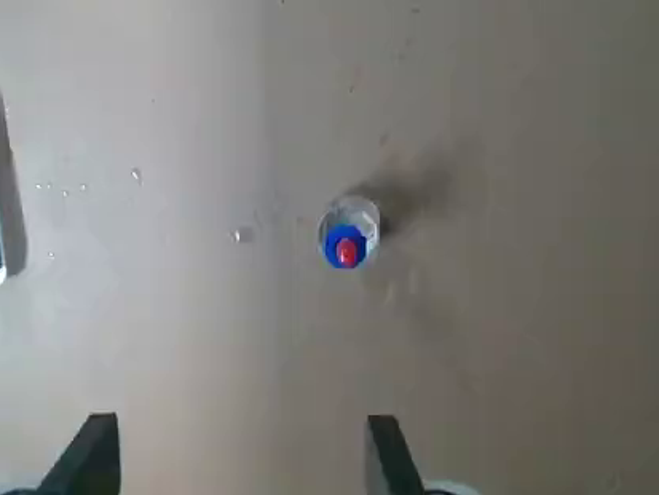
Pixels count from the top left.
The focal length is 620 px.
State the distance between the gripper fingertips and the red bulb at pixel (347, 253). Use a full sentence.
The gap between the jaw tips and the red bulb at pixel (347, 253) is about 34.6 centimetres.
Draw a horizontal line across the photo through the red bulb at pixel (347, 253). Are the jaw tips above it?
No.
